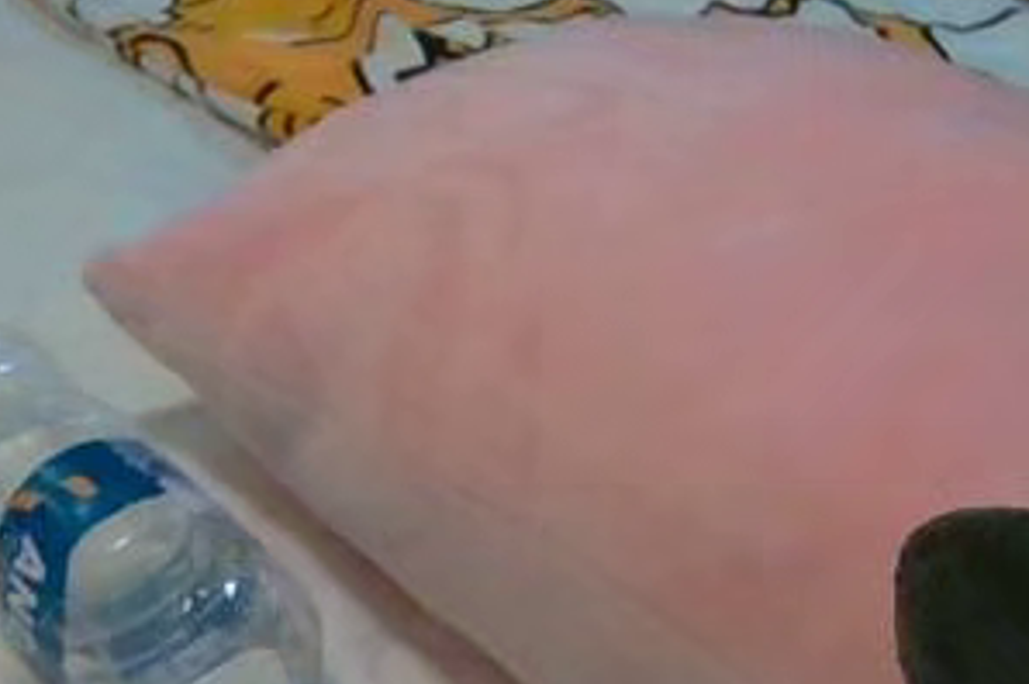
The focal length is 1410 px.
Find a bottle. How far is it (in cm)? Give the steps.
Position in the image: (150, 609)
Endpoints: (28, 662), (213, 501)
Size in the image = sqrt((213 - 28)^2 + (662 - 501)^2) = 245 px
Real size ≈ 6.3 cm
Depth = focal length * real size / size in the image = 1410 * 6.3 / 245 = 36.3 cm
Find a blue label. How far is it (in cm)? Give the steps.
Position in the image: (94, 478)
Endpoints: (15, 623), (119, 440)
Size in the image = sqrt((119 - 15)^2 + (623 - 440)^2) = 210 px
Real size ≈ 5.3 cm
Depth = focal length * real size / size in the image = 1410 * 5.3 / 210 = 35.6 cm
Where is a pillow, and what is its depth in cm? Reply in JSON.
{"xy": [623, 326], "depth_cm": 28.2}
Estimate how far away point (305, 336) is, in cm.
35.9
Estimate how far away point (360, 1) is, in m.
0.82
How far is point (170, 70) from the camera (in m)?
0.76
